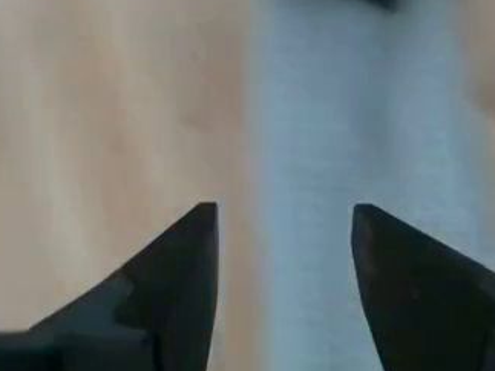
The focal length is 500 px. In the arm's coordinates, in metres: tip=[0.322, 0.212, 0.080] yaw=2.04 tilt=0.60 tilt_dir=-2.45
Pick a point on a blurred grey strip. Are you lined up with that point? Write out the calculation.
Blurred grey strip: at (350, 155)
Spot straight below the gripper: (312, 236)
Error right in the picture ≈ 0.016 m
Error up in the picture ≈ 0.032 m
Picture right, in the arm's axes = (cos(yaw), sin(yaw)) = (cos(2.04), sin(2.04)) = (-0.452, 0.892)
Picture up, in the arm's axes = (-sin(yaw), cos(yaw)) = (-0.892, -0.452)
Move = error right × picture right + error up × picture up = 0.016 × (-0.452, 0.892) + 0.032 × (-0.892, -0.452) = (-0.036, 0.000) m
Target = tip + move = (0.322, 0.212) + (-0.036, 0.000) = (0.286, 0.212) m
Length of the move = √((-0.036)² + 0.000²) = 0.036 m
Lined up (within 0.02 m)? 0.036 ≥ 0.02, so no
